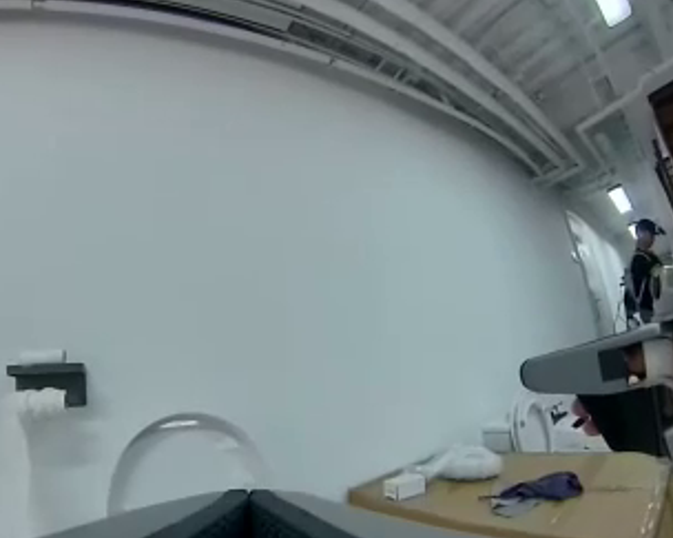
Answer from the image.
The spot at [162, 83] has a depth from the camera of 107.5 cm.
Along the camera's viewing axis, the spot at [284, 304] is 102.0 cm out.
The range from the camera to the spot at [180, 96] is 109.7 cm.
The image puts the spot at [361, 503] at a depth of 85.5 cm.
